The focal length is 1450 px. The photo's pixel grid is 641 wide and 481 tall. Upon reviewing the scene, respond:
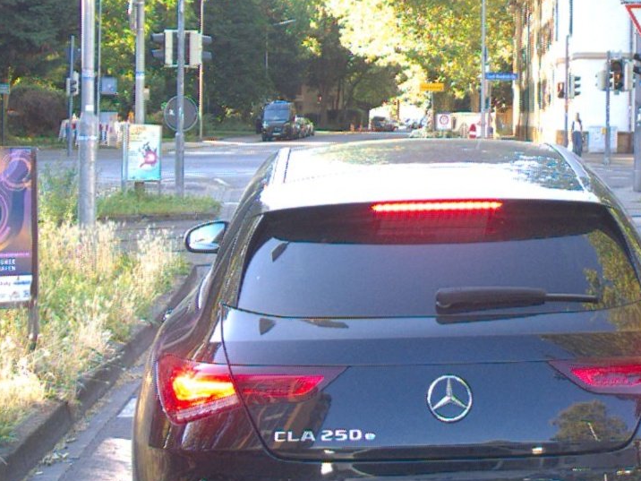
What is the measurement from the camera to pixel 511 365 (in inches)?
144

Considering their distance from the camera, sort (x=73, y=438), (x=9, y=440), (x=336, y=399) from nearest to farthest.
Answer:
1. (x=336, y=399)
2. (x=9, y=440)
3. (x=73, y=438)

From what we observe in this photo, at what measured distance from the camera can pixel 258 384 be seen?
372cm

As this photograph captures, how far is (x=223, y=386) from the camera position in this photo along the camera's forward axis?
3713 millimetres

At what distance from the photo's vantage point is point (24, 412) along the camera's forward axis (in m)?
6.97

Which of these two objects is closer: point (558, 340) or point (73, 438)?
point (558, 340)

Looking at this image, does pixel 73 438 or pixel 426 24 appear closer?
pixel 73 438

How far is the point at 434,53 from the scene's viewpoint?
62194mm

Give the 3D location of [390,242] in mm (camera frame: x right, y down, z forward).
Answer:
(199, 4, 4074)

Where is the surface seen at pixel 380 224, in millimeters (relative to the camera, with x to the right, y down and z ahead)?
(172, -44, 4078)

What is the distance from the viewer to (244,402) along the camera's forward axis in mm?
3773

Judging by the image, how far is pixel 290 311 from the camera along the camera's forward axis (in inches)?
150

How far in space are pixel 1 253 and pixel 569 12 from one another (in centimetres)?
5635

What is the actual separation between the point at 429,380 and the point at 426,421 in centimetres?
12

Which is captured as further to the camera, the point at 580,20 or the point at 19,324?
the point at 580,20

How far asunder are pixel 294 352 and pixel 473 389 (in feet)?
1.52

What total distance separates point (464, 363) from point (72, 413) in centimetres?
432

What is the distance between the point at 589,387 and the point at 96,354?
5.46 m

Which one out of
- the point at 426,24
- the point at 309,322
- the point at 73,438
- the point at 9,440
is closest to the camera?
the point at 309,322

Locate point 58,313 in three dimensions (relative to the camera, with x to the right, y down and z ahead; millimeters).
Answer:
(-1758, 461, 9956)

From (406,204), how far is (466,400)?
651mm

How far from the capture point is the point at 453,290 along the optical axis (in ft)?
12.4

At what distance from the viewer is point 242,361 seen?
3.82m
